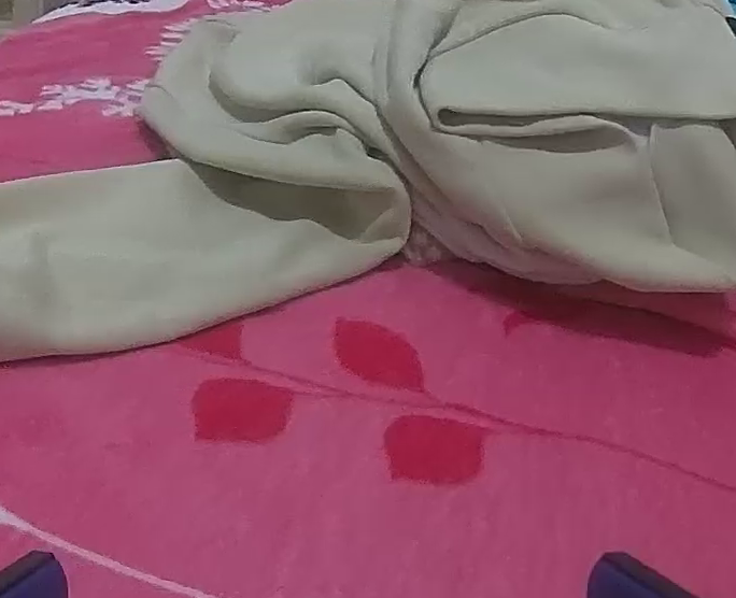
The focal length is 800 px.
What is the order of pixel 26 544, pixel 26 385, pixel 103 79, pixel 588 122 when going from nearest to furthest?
pixel 26 544 < pixel 26 385 < pixel 588 122 < pixel 103 79

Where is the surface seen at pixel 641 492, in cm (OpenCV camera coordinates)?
(12.9, 8.8, 35.3)

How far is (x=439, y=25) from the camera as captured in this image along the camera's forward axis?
48.7 cm

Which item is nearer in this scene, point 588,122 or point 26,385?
point 26,385

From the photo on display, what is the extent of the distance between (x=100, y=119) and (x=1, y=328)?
0.879 feet

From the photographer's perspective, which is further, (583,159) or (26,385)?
(583,159)

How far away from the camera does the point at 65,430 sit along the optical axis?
0.333 metres

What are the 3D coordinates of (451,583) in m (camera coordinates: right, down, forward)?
(0.034, 0.112, 0.303)

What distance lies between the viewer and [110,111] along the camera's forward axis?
583 millimetres

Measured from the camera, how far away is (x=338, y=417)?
0.369m

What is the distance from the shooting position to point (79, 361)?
14.51 inches

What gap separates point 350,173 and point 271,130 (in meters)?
0.075

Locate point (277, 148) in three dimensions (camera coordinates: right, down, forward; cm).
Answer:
(-5.4, -9.1, 47.7)

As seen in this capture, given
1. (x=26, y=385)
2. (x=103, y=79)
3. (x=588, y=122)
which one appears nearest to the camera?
(x=26, y=385)

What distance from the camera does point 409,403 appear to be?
1.257 ft

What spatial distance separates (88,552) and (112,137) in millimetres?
347

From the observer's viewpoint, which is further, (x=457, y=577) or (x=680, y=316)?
(x=680, y=316)

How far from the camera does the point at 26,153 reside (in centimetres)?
51.7

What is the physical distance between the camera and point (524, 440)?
1.223 feet

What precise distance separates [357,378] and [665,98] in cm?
24.5

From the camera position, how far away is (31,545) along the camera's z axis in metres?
0.283

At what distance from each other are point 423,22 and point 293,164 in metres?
0.127

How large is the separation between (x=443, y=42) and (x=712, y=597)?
1.143 ft
